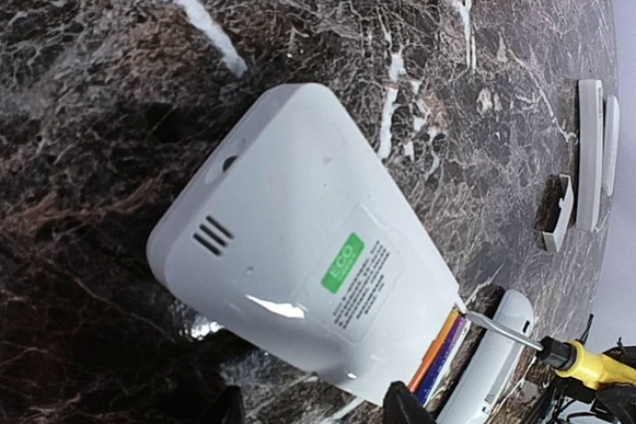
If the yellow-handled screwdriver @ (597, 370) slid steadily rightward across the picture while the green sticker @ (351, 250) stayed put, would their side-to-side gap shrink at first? No.
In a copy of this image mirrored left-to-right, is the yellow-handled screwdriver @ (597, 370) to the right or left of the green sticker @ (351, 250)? Left.
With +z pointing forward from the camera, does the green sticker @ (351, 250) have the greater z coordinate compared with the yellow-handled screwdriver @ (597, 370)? No.
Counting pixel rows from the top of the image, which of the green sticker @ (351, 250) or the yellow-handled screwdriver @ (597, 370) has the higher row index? The yellow-handled screwdriver.
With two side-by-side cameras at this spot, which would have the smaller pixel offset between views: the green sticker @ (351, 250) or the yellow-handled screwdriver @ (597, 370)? The yellow-handled screwdriver.
